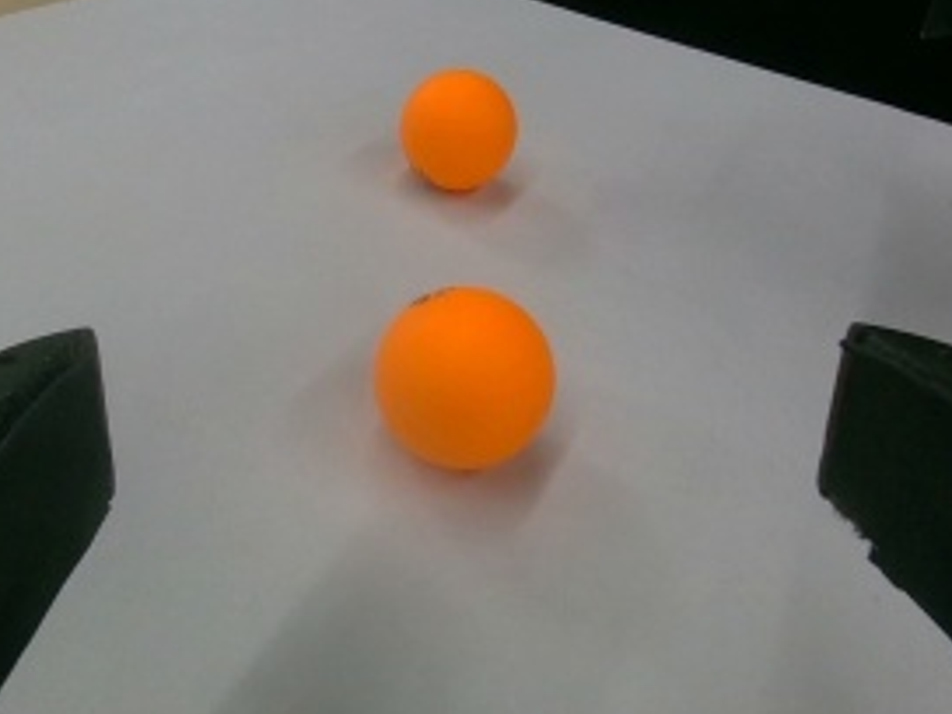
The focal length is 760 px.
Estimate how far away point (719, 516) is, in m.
0.173
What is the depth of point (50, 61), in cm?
31.8
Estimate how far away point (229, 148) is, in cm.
27.7
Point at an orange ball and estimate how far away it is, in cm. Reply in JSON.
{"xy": [463, 369], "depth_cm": 15.4}
